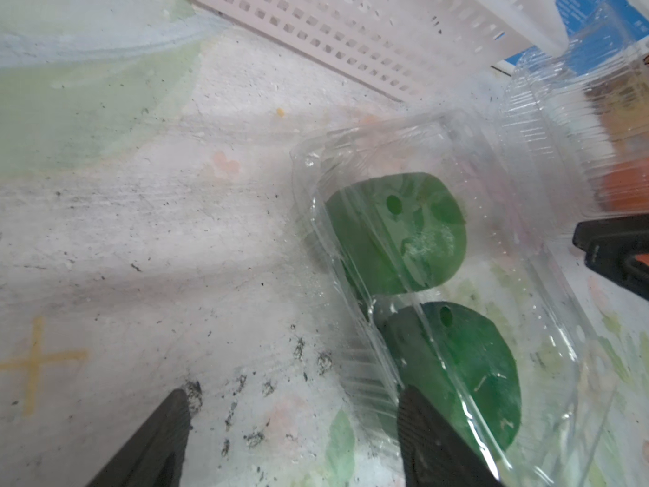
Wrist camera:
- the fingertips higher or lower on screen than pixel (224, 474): higher
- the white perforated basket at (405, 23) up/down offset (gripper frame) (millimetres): 108 up
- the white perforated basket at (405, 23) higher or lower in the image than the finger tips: higher
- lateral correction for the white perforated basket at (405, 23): right
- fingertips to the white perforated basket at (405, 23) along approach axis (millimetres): 166
